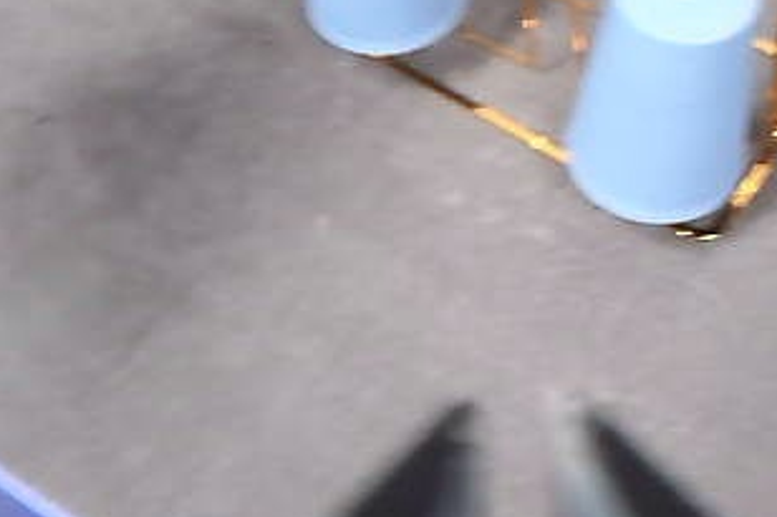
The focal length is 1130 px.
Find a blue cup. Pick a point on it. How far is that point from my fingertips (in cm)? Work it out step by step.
Where the fingertips would meet: at (533, 424), depth ≈ 13.4 cm
Blue cup: at (657, 134), depth ≈ 46.6 cm
Forward = object depth − fingertip depth = 46.6 − 13.4 = 33.2 cm
Right of the fingertips ≈ 5.0 cm
Down from the fingertips ≈ -5.5 cm
Total distance = √(forward² + right² + down²) = √(33.2² + 5.0² + (-5.5)²) = 34.0 cm
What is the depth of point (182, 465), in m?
0.491
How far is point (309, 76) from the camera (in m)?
0.612
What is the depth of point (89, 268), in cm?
54.8
